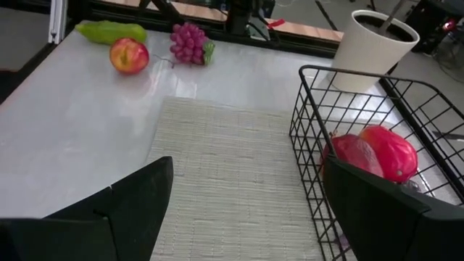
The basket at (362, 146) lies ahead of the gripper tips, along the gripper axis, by 19.3 centimetres.
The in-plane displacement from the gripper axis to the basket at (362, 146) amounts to 16.6 centimetres to the right and 7.6 centimetres down.
